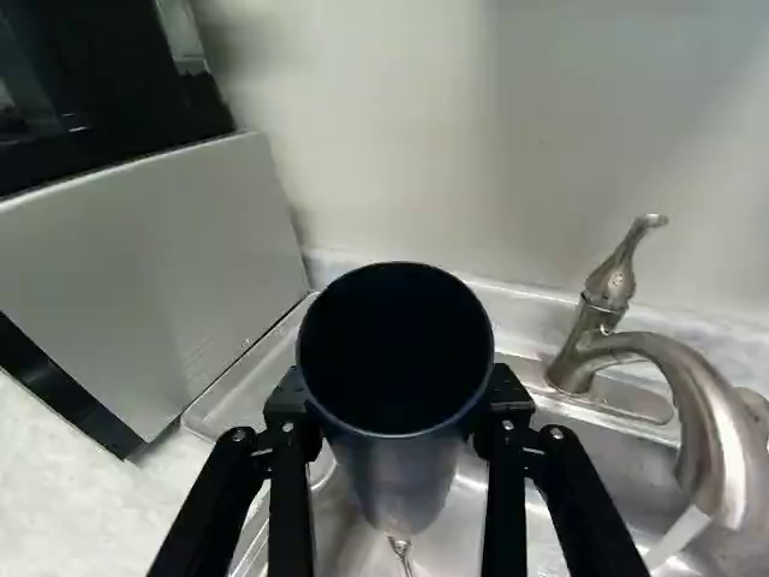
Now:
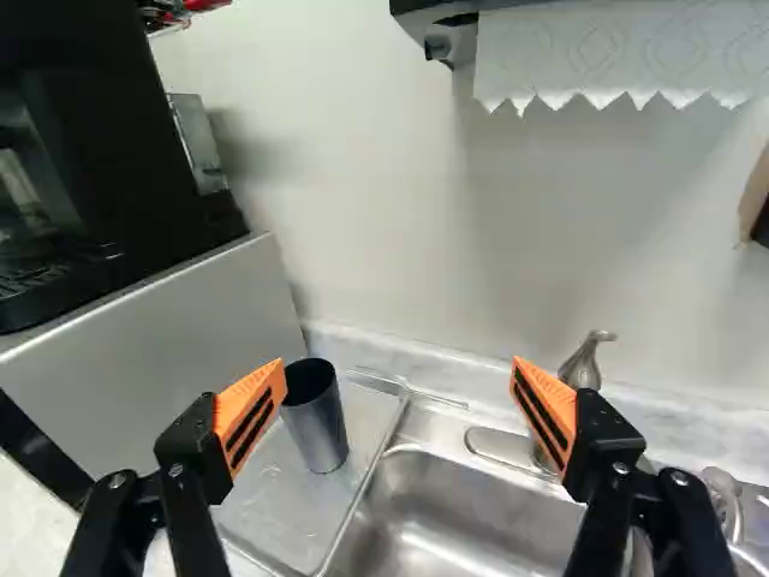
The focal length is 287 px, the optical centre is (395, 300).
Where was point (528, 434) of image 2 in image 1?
[540, 358]
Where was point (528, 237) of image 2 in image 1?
[561, 127]
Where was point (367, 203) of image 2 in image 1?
[372, 95]
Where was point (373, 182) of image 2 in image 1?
[380, 64]
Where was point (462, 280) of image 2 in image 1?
[479, 189]
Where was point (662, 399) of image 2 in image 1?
[692, 320]
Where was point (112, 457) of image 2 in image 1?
[96, 357]
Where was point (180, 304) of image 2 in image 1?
[162, 196]
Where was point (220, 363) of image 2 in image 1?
[213, 274]
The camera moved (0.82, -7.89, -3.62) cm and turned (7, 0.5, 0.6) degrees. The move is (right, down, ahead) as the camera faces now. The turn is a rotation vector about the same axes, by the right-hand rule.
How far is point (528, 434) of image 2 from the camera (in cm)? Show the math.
Match in image 1: (540, 358)
Lens distortion: small
Corrected for the turn = (540, 358) rotated by (-7, -0.5, -0.6) degrees = (542, 394)
Shift in y = 394 − 434 = -40 px
Pixels from centre = 394 − 300 = 94 px
Depth = (focal length × move down − pixels from centre × move ahead) / shift = (287 × (-7.89) − 94 × (-3.62)) / (-40) = (-2264.43 − (-340.28)) / (-40) = -1924.15 / (-40) = 48.1 cm
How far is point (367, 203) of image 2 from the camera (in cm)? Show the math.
Match in image 1: (372, 95)
Lens distortion: small
Corrected for the turn = (372, 95) rotated by (-7, -0.5, -0.6) degrees = (369, 144)
Shift in y = 144 − 203 = -59 px
Pixels from centre = 144 − 300 = -156 px
Depth = (focal length × move down − pixels from centre × move ahead) / shift = (287 × (-7.89) − (-156) × (-3.62)) / (-59) = (-2264.43 − 564.72) / (-59) = -2829.15 / (-59) = 48.0 cm
